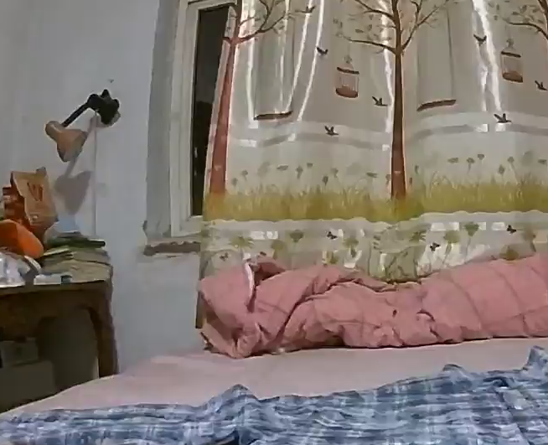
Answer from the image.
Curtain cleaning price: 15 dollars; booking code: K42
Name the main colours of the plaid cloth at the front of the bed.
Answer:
Blue and white
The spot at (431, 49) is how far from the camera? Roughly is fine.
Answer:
153 cm.
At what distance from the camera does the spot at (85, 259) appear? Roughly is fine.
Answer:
167 cm.
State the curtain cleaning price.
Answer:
15 dollars
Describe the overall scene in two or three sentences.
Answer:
This is a bedroom with a bed in the foreground, a rumpled quilt lying along its far side and a plaid cloth nearer the camera. Behind it, a patterned curtain with trees, birds and birdcages hangs in front of a window. On the left, a cluttered wooden table stands near a lamp by the wall.
